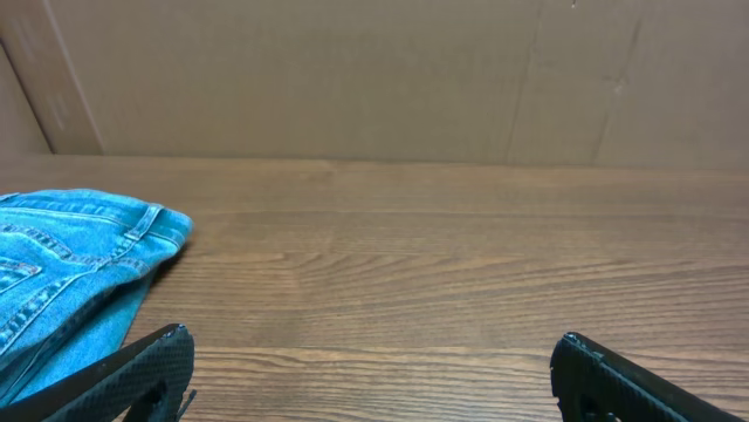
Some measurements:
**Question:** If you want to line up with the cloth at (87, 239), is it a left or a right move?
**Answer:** left

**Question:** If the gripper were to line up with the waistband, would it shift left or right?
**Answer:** left

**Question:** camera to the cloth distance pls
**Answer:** 13.3 inches

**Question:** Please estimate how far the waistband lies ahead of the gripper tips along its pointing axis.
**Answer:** 10.1 inches

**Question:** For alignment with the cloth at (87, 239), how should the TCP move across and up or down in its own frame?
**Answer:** left 10.2 inches; down 3.9 inches

